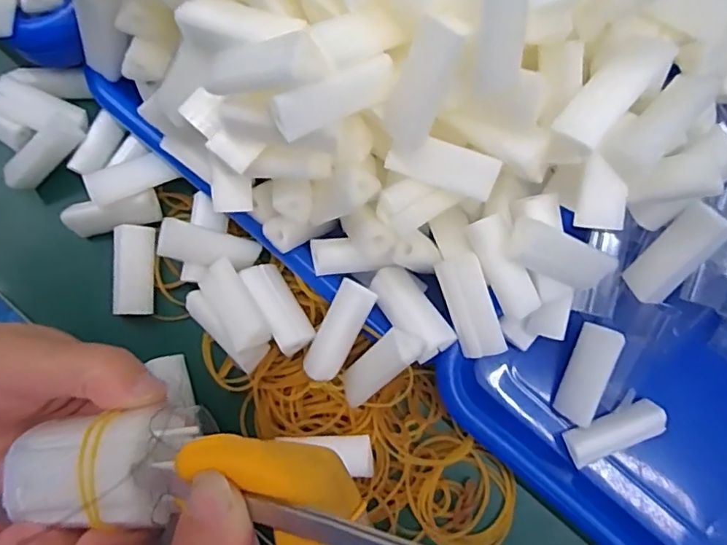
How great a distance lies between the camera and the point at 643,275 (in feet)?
0.80

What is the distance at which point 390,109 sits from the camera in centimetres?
21.4

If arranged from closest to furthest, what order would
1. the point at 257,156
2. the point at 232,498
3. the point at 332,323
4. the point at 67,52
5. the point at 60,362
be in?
the point at 232,498 → the point at 60,362 → the point at 257,156 → the point at 332,323 → the point at 67,52

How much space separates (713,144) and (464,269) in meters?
0.11

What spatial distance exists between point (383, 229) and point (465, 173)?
0.133ft

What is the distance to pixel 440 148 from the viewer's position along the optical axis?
224 mm

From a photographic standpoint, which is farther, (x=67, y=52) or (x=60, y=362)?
(x=67, y=52)

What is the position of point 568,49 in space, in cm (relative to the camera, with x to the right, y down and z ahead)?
(7.7, -8.4, 20.8)

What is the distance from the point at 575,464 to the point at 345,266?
145 millimetres

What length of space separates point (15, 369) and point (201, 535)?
0.336 ft

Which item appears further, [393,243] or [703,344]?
[703,344]

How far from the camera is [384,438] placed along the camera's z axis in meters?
0.27

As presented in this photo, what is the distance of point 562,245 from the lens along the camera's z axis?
0.724ft

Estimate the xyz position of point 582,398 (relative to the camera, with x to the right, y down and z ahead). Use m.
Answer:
(0.103, 0.059, 0.260)

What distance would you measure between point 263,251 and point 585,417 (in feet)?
0.57

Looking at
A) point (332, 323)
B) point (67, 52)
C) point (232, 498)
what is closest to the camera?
point (232, 498)

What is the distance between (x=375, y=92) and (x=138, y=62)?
120mm

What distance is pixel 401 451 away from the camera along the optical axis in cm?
26.6

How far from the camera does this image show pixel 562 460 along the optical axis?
268 millimetres

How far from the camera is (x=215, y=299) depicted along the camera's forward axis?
0.27 m

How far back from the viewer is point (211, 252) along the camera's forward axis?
27.2 centimetres

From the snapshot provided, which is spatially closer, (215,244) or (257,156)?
(257,156)

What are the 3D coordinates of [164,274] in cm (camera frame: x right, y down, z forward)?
(-10.5, 0.1, 29.8)
